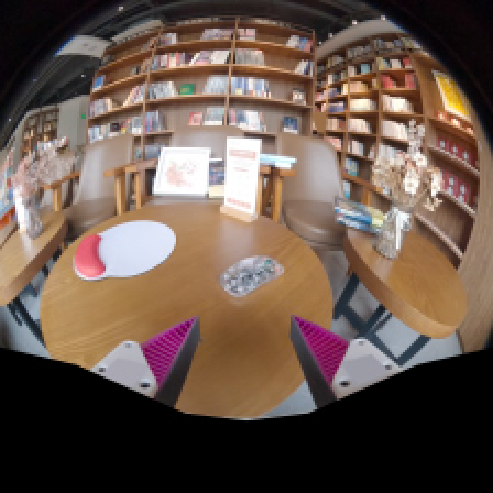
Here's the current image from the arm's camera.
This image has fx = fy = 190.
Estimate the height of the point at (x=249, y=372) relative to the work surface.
0 mm
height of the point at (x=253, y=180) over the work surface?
113 mm
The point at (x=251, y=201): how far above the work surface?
55 mm
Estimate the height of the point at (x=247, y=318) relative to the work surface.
0 mm
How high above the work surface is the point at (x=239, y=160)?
156 mm
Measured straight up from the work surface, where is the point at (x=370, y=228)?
17 mm
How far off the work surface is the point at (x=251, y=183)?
101 mm
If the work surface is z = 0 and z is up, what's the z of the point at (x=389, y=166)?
234 mm
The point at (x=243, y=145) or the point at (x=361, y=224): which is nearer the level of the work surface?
the point at (x=361, y=224)
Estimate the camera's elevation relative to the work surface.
220 mm
